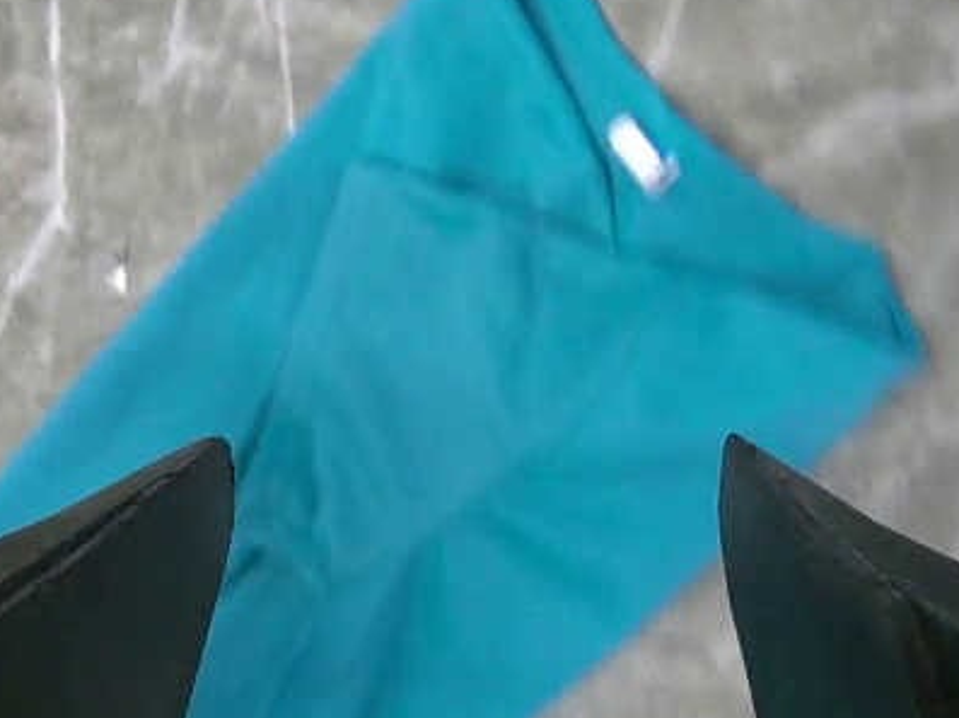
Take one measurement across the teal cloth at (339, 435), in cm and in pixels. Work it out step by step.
True span ≈ 22.2 cm
Opposite edges: (172, 273), (585, 673)
Span in pixels = √((585 - 172)² + (673 - 273)²) = 575 px
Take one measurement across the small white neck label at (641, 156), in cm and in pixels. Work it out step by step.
True span ≈ 3.0 cm
Opposite edges: (609, 125), (669, 184)
Span in pixels = √((669 - 609)² + (184 - 125)²) = 84 px
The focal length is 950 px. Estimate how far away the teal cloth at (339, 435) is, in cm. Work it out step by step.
Distance = focal length × true span / span in pixels = 950 × 22.2 / 575 = 36.7 cm
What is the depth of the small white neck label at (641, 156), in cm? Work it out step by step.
Distance = focal length × true span / span in pixels = 950 × 3.0 / 84 = 33.9 cm
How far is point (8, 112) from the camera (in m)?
0.41
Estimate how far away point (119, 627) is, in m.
0.10
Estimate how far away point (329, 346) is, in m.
0.36
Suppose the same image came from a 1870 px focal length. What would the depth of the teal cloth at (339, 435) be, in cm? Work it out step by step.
Distance = focal length × true span / span in pixels = 1870 × 22.2 / 575 = 72.2 cm
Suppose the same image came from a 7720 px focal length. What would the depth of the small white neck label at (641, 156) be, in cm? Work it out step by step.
Distance = focal length × true span / span in pixels = 7720 × 3.0 / 84 = 275.7 cm
